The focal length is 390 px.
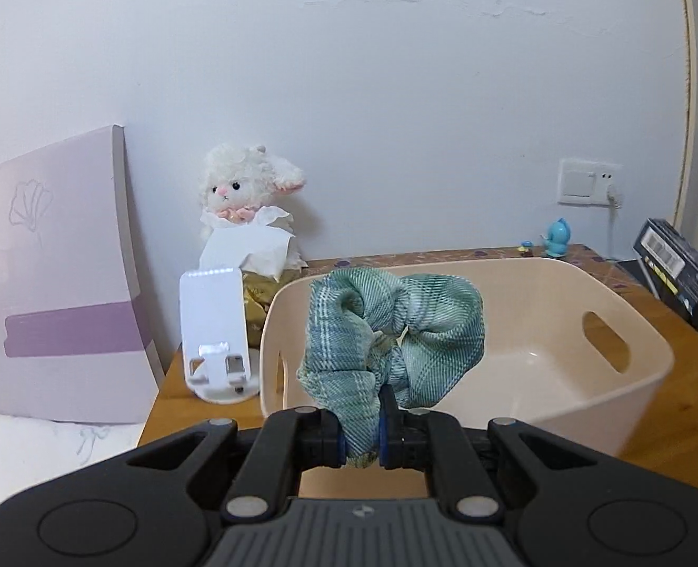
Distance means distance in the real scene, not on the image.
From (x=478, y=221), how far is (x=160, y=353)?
26.92 inches

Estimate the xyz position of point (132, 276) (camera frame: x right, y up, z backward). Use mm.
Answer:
(-373, 16, -606)

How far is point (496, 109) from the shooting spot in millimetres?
609

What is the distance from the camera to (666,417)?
29.6cm

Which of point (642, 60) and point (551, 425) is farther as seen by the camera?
point (642, 60)

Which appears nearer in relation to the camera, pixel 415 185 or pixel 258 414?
pixel 258 414

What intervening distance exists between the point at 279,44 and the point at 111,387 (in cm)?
68.0

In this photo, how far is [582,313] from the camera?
0.339m

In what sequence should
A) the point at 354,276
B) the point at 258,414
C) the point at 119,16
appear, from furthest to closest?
1. the point at 119,16
2. the point at 258,414
3. the point at 354,276

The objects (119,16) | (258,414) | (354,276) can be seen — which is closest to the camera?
(354,276)

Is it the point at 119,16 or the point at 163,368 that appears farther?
the point at 163,368

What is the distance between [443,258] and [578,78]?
454 millimetres

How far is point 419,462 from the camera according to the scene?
3.74 inches

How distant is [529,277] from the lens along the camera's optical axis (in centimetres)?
39.0

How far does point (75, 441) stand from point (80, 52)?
29.54 inches

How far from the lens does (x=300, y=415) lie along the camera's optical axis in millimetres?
104

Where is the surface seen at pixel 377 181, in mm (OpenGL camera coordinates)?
(47, 174, -654)

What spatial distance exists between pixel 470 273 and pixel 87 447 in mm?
759

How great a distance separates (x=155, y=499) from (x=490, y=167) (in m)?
0.710

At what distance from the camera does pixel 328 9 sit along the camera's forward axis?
0.518m

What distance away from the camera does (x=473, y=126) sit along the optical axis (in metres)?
0.621

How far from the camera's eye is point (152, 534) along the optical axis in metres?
0.047

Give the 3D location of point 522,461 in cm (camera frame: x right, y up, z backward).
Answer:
(3.7, -3.7, -7.1)
